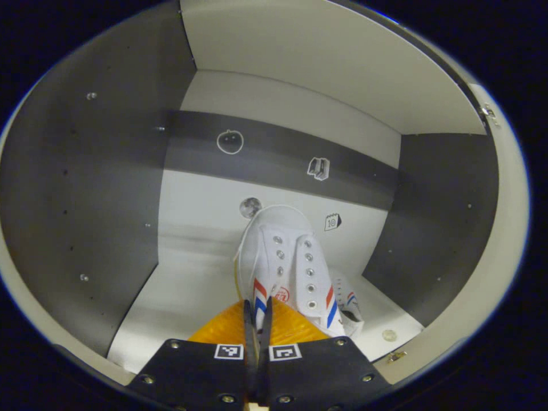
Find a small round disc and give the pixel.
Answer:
[390, 335]

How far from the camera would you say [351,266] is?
35.7cm

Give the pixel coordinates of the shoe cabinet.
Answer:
(80, 188)

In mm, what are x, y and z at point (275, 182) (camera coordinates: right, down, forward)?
(3, -37, 265)

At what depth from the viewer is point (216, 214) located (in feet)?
0.84

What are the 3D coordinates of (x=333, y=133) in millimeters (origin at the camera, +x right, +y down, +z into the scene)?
(101, -135, 271)

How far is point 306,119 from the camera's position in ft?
0.83

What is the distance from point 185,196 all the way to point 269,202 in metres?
0.12

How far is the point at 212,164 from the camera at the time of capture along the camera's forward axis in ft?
0.77

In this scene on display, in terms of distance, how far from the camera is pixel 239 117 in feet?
0.75

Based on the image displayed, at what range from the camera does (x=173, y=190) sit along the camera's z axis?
230mm

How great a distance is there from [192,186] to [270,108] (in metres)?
0.17

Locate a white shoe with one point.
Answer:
[286,257]

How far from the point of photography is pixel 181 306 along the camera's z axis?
0.17m

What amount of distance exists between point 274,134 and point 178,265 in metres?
0.27

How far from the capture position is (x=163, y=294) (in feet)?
0.57

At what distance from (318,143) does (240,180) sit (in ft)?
0.46

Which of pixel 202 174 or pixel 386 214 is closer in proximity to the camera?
pixel 202 174
